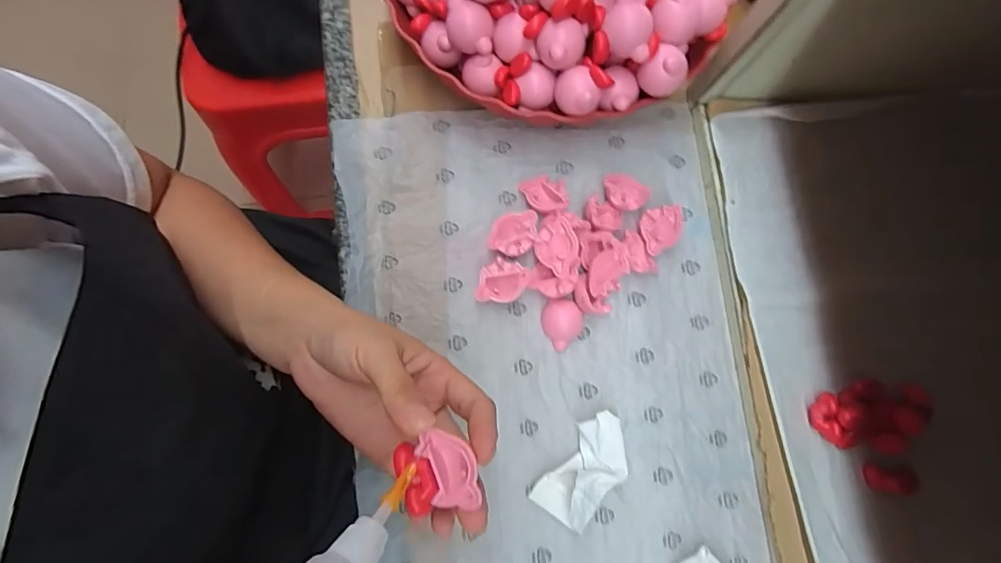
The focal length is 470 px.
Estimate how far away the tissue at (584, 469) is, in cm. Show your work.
Edges: (618, 418), (549, 513)
Physical span ≈ 7.3 cm
Apparent span = √((618 − 549)² + (513 − 418)²) = 117 px
Distance from the camera = focal length × physical span ÷ apparent span = 470 × 7.3 ÷ 117 = 29.3 cm
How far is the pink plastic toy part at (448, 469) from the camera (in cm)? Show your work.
Edges: (436, 428), (465, 511)
Physical span ≈ 3.8 cm
Apparent span = √((465 − 436)² + (511 − 428)²) = 88 px
Distance from the camera = focal length × physical span ÷ apparent span = 470 × 3.8 ÷ 88 = 20.3 cm
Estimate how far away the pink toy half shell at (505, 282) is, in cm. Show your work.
Edges: (479, 279), (529, 279)
Physical span ≈ 3.3 cm
Apparent span = 529 − 479 = 50 px
Distance from the camera = focal length × physical span ÷ apparent span = 470 × 3.3 ÷ 50 = 31.0 cm
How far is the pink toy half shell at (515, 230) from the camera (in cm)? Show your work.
Edges: (489, 233), (536, 233)
Physical span ≈ 3.1 cm
Apparent span = 536 − 489 = 47 px
Distance from the camera = focal length × physical span ÷ apparent span = 470 × 3.1 ÷ 47 = 31.0 cm
